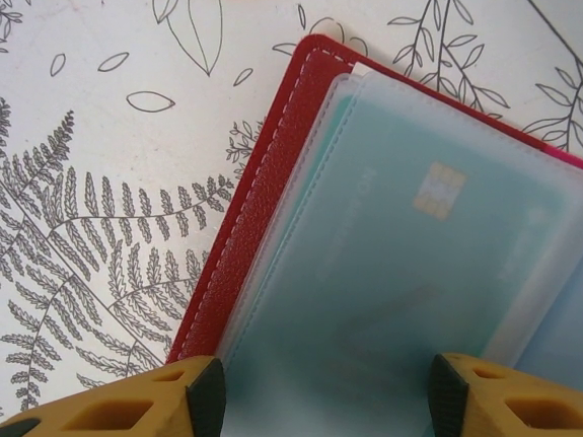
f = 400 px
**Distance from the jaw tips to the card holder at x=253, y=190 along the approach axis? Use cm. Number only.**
2.3

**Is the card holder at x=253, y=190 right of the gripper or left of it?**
left

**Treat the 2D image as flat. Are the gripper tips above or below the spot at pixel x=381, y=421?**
above

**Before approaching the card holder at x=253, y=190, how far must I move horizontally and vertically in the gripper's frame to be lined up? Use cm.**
left 1.8 / up 3.7

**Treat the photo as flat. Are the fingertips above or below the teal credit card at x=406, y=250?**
below

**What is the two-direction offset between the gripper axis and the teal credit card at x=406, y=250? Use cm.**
right 1.8 / up 2.6

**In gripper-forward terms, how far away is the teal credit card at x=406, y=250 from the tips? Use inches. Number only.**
0.5

